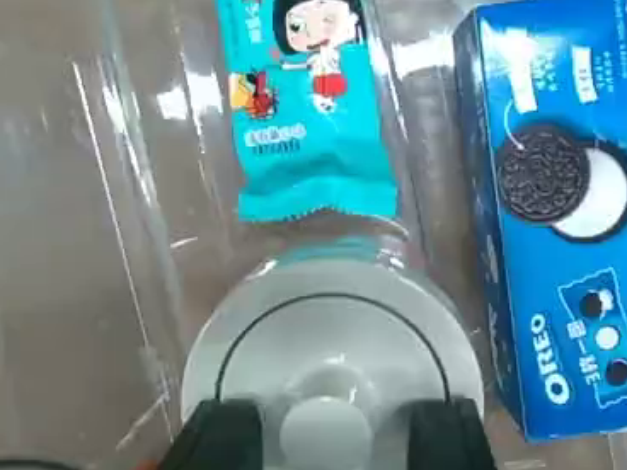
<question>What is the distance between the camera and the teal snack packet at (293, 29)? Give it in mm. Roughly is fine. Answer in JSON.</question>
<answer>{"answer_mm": 207}</answer>
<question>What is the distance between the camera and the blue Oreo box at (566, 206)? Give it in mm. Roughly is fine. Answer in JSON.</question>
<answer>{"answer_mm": 249}</answer>
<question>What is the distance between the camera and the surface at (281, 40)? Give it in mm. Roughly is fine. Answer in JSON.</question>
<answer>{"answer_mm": 208}</answer>
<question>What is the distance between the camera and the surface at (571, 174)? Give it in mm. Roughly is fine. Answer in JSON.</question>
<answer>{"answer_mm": 248}</answer>
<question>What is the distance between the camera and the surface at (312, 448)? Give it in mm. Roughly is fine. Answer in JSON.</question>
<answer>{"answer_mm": 155}</answer>
